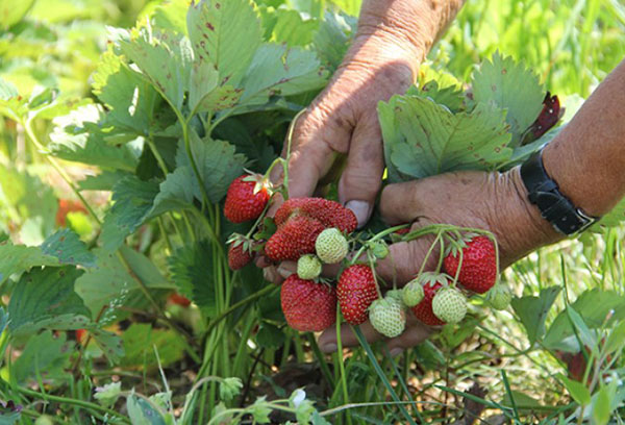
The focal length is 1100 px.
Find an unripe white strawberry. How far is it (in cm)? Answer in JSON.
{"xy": [388, 317], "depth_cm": 68.2}
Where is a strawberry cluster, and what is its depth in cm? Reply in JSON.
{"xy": [355, 279], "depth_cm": 69.7}
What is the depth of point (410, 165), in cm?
75.4
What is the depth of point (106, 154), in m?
0.840
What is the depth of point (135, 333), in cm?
90.8
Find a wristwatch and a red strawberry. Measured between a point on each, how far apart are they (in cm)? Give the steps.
Wristwatch: pixel (552, 199), depth ~ 72.5 cm
Red strawberry: pixel (318, 213), depth ~ 71.9 cm
Offset across the image ~ 15.5 cm
Depth offset = 72.5 - 71.9 = 0.6 cm
Straight-line distance = sqrt(offset across the image**2 + depth offset**2) = sqrt(15.5**2 + 0.6**2) = 15.5 cm
